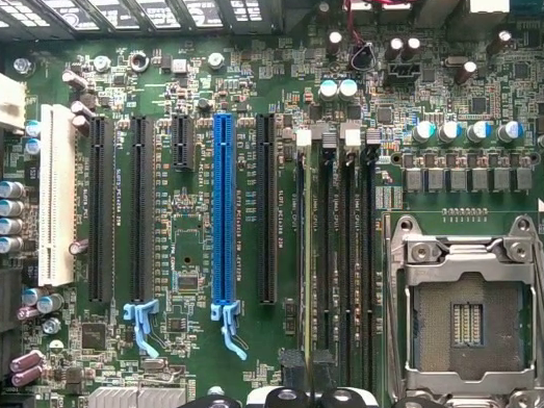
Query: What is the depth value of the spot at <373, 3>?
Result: About 18.9 cm
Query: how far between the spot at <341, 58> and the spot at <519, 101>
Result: About 9.0 cm
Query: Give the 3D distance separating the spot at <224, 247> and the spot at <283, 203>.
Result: About 3.6 cm
